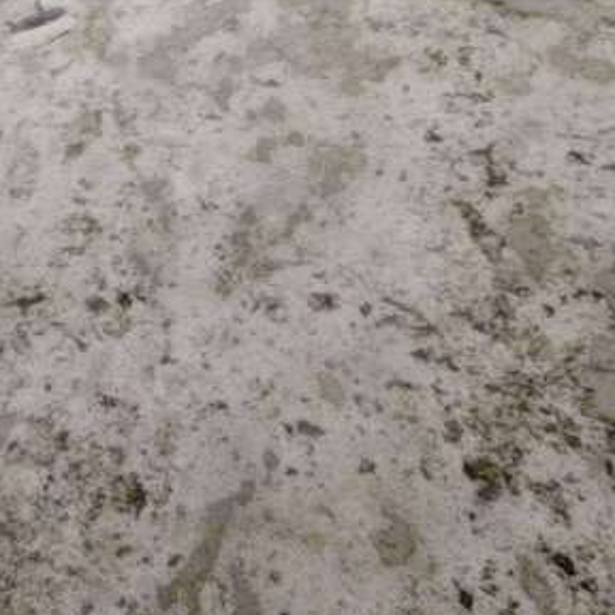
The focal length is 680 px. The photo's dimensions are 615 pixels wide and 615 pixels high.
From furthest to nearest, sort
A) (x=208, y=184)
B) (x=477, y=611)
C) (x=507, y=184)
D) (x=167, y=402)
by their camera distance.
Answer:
(x=208, y=184) > (x=507, y=184) > (x=167, y=402) > (x=477, y=611)

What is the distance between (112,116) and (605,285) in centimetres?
143

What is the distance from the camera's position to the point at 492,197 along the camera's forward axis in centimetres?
171

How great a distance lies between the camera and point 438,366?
155 centimetres

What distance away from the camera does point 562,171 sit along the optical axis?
5.61 ft

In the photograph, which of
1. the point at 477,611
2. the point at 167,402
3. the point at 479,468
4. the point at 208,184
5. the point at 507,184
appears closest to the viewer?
the point at 477,611

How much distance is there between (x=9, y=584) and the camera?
1.48m

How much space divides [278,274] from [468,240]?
1.45 ft

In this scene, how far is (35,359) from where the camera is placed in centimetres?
171

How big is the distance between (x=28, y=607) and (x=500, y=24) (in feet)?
6.13

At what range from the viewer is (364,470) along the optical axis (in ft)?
4.86

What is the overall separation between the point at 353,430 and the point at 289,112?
36.3 inches

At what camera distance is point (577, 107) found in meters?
1.78

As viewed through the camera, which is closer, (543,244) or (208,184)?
(543,244)

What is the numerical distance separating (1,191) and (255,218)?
34.0 inches

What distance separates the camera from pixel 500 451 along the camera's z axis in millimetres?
1463

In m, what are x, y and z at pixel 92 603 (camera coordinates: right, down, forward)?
(-0.44, 0.58, 1.44)

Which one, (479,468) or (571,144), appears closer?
(479,468)

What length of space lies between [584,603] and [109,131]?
63.9 inches

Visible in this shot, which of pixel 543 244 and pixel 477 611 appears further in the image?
pixel 543 244

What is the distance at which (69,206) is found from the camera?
1.93 meters

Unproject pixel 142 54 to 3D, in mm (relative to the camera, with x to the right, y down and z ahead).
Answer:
(-562, -869, 2185)

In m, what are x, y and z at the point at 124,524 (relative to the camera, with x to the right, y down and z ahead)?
(-0.39, 0.45, 1.50)
